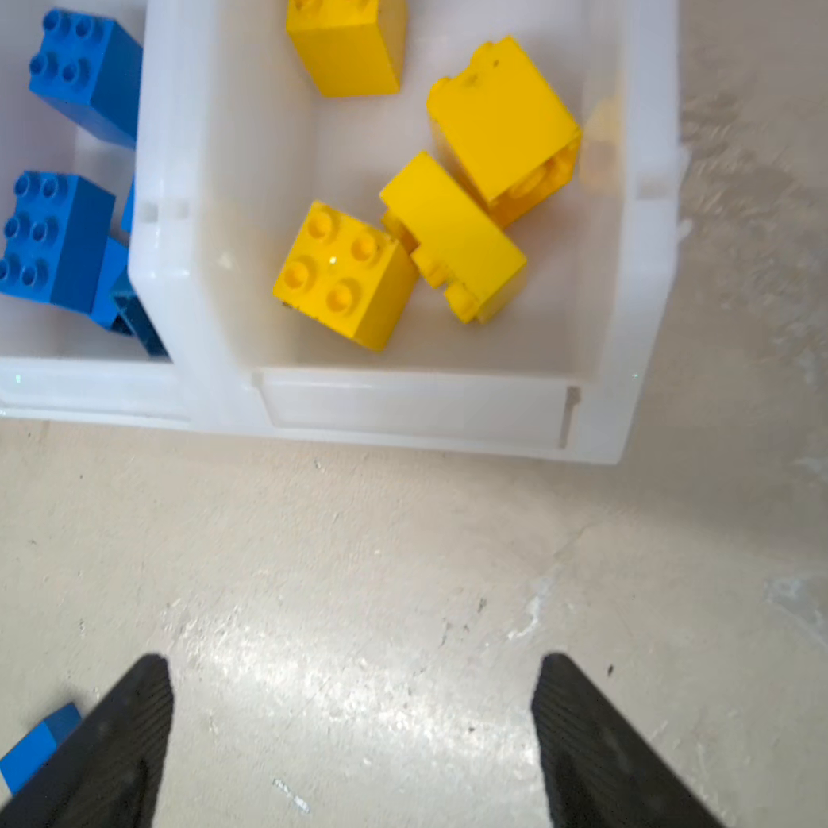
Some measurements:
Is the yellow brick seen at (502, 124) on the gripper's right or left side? Right
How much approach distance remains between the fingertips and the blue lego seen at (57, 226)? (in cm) 14.8 centimetres
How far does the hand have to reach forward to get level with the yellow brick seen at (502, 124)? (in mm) 116 millimetres
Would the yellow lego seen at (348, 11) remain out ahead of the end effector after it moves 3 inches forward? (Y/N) Y
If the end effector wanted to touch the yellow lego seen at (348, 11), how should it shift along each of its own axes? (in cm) Right: 0.1 centimetres; up: 11.0 centimetres; forward: 14.2 centimetres
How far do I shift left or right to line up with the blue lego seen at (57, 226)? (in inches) Left: 4.3 inches
